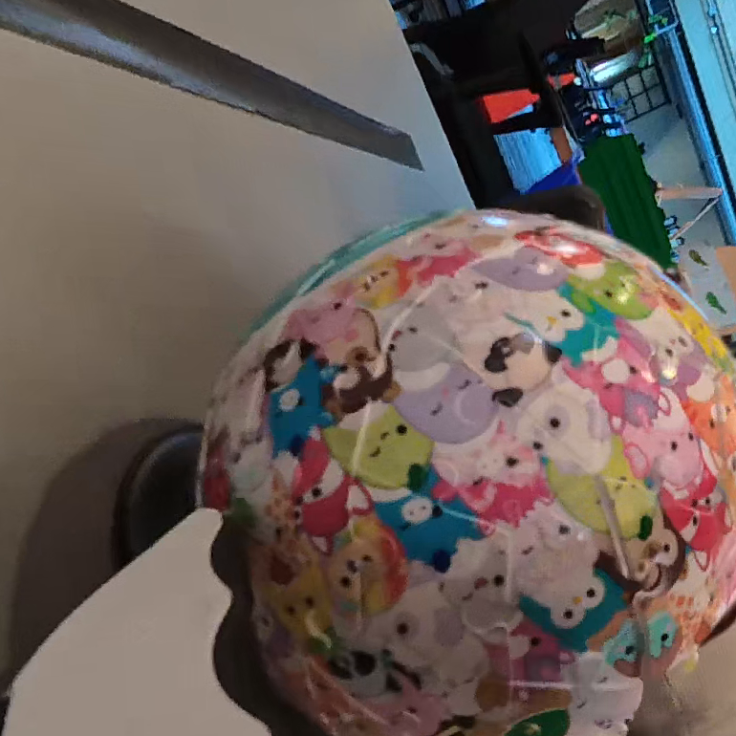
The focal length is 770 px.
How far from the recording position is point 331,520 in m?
0.13

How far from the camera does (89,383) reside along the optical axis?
19.5 centimetres

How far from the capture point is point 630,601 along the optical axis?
12.0 cm

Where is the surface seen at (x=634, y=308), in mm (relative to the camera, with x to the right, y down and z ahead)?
(49, -10, 139)

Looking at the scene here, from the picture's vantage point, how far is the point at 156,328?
0.23m

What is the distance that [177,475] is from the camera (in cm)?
20.2

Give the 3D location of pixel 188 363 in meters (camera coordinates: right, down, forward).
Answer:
(-0.045, 0.003, 0.232)

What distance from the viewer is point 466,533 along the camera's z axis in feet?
0.40

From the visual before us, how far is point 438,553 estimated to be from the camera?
122 millimetres

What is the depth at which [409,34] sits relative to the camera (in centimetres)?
211.9

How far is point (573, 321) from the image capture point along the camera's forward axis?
134mm

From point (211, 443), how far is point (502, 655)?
0.220 ft

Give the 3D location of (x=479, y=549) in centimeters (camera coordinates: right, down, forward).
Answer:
(1.8, 2.9, 12.0)
